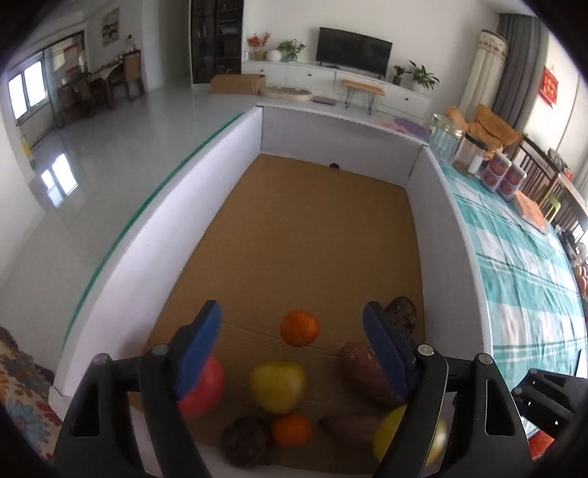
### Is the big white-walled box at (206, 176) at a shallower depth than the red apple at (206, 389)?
No

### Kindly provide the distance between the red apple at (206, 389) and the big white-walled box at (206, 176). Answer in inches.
Around 8.3 inches

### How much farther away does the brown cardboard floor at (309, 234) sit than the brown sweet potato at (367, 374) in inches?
Around 4.9 inches

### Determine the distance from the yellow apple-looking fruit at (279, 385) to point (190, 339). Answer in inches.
Around 3.7 inches

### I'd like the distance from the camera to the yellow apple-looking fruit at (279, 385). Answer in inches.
Around 5.5 inches

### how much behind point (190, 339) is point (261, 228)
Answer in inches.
Around 8.1 inches

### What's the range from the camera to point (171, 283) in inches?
Around 8.4 inches

